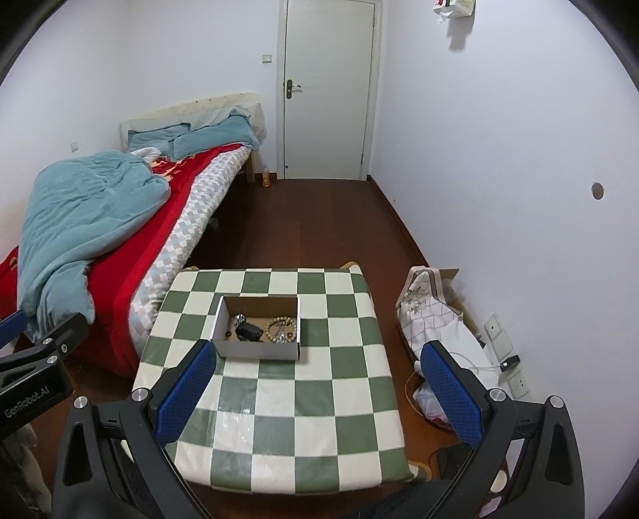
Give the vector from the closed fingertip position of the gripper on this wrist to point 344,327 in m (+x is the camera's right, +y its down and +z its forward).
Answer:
(0.061, 0.098, 0.447)

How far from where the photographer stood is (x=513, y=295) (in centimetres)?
68.2

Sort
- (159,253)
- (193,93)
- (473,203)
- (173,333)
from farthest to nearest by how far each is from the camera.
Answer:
(193,93) → (473,203) → (159,253) → (173,333)

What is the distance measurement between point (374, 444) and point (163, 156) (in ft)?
7.834

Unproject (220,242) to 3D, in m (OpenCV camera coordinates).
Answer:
(-0.657, -0.197, 1.570)

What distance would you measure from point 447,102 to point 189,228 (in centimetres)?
140.1

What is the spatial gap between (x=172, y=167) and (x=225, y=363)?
160.0cm

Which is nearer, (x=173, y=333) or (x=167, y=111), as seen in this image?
(x=173, y=333)

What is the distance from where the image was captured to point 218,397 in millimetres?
422

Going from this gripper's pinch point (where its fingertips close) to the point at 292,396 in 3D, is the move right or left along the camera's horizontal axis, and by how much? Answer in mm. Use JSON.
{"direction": "left", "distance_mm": 51}

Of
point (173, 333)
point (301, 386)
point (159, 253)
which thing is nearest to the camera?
point (301, 386)

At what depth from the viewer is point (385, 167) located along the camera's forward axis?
1.986m

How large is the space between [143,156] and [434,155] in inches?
86.34

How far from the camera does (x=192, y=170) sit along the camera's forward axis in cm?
127.5

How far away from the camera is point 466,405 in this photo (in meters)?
0.067

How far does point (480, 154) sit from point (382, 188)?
134.9 cm

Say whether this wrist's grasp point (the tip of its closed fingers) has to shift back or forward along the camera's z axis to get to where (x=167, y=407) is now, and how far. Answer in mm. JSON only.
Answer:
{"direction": "back", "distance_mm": 66}

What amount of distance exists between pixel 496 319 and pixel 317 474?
842mm

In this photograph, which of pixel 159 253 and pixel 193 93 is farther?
pixel 193 93

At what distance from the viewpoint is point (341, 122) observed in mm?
2066

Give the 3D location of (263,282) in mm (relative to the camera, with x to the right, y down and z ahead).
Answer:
(-151, 32, 674)

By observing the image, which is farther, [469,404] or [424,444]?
[424,444]

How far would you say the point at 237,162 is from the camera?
154.3 centimetres

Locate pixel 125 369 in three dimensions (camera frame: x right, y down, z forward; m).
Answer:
(-0.629, 0.320, 0.574)

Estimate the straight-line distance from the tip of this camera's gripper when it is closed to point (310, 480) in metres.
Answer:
0.375

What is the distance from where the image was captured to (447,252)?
1146 mm

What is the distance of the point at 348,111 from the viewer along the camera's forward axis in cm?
199.4
